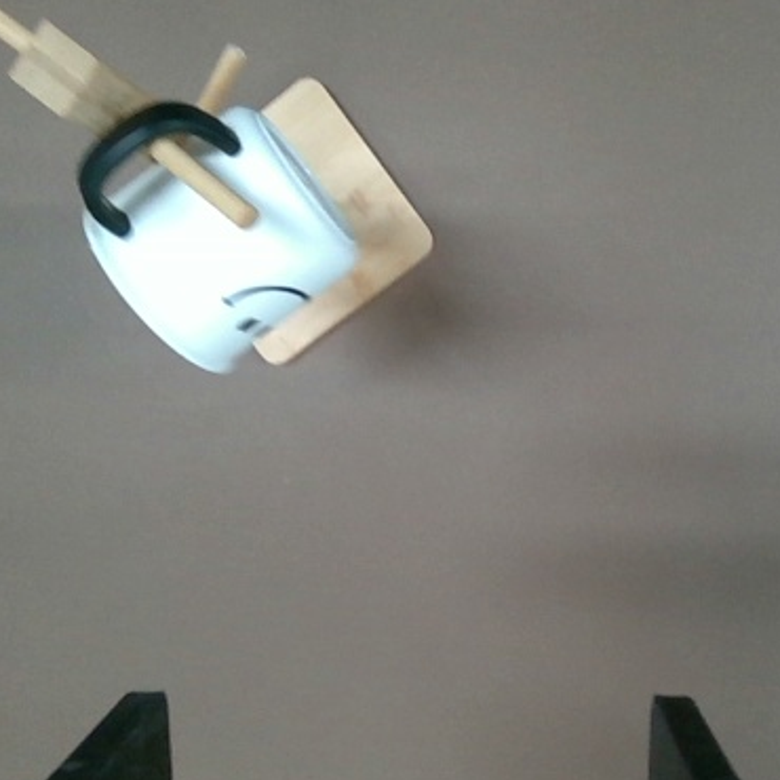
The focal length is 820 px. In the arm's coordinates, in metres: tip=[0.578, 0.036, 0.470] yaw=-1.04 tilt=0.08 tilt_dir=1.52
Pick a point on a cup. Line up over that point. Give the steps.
Cup: pixel (209, 283)
Where the gripper would land: (490, 482)
Gap right in the image ≈ -0.102 m
Gap up in the image ≈ 0.117 m
Image right, in the arm's axes = (cos(yaw), sin(yaw)) = (cos(-1.04), sin(-1.04)) = (0.506, -0.862)
Image up, in the arm's axes = (-sin(yaw), cos(yaw)) = (0.862, 0.506)
Move = gap right * image right + gap up * image up = -0.102 * (0.506, -0.862) + 0.117 * (0.862, 0.506) = (0.049, 0.147) m
Target = tip + move = (0.578, 0.036) + (0.049, 0.147) = (0.627, 0.183) m
Length of the move = sqrt(0.049^2 + 0.147^2) = 0.155 m
Lined up before the move (within 0.02 m)? 0.155 >= 0.02, so no
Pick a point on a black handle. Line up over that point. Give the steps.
Black handle: pixel (157, 121)
Where the gripper would land: (490, 482)
Gap right in the image ≈ -0.110 m
Gap up in the image ≈ 0.174 m
Image right, in the arm's axes = (cos(yaw), sin(yaw)) = (cos(-1.04), sin(-1.04)) = (0.506, -0.862)
Image up, in the arm's axes = (-sin(yaw), cos(yaw)) = (0.862, 0.506)
Move = gap right * image right + gap up * image up = -0.110 * (0.506, -0.862) + 0.174 * (0.862, 0.506) = (0.094, 0.183) m
Target = tip + move = (0.578, 0.036) + (0.094, 0.183) = (0.672, 0.219) m
Length of the move = sqrt(0.094^2 + 0.183^2) = 0.206 m
Lined up before the move (within 0.02 m)? 0.206 >= 0.02, so no
